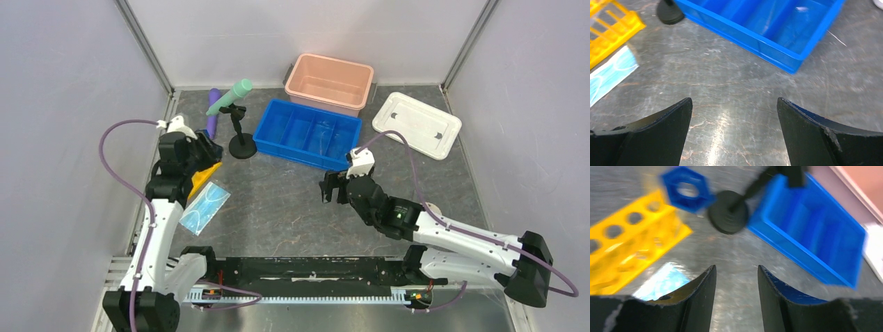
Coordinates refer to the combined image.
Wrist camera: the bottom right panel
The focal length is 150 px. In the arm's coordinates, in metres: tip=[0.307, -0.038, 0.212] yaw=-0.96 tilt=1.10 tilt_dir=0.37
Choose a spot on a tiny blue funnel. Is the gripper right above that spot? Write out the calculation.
Tiny blue funnel: pixel (687, 189)
Spot straight below the gripper: (700, 271)
Error right in the picture: about -0.050 m
Error up in the picture: about 0.085 m
Picture right, in the arm's axes = (cos(yaw), sin(yaw)) = (cos(-0.96), sin(-0.96)) = (0.574, -0.819)
Picture up, in the arm's axes = (-sin(yaw), cos(yaw)) = (0.819, 0.574)
Move = error right * picture right + error up * picture up = -0.050 * (0.574, -0.819) + 0.085 * (0.819, 0.574) = (0.041, 0.090) m
New position = tip + move = (0.307, -0.038) + (0.041, 0.090) = (0.348, 0.052) m
Distance to move = sqrt(0.041^2 + 0.090^2) = 0.099 m
Lined up (within 0.02 m)? 0.099 >= 0.02, so no
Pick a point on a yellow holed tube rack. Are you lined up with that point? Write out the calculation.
Yellow holed tube rack: pixel (628, 242)
Spot straight below the gripper: (700, 271)
Error right in the picture: about -0.120 m
Error up in the picture: about 0.040 m
Picture right, in the arm's axes = (cos(yaw), sin(yaw)) = (cos(-0.96), sin(-0.96)) = (0.574, -0.819)
Picture up, in the arm's axes = (-sin(yaw), cos(yaw)) = (0.819, 0.574)
Move = error right * picture right + error up * picture up = -0.120 * (0.574, -0.819) + 0.040 * (0.819, 0.574) = (-0.036, 0.121) m
New position = tip + move = (0.307, -0.038) + (-0.036, 0.121) = (0.271, 0.083) m
Distance to move = sqrt((-0.036)^2 + 0.121^2) = 0.126 m
Lined up (within 0.02 m)? 0.126 >= 0.02, so no
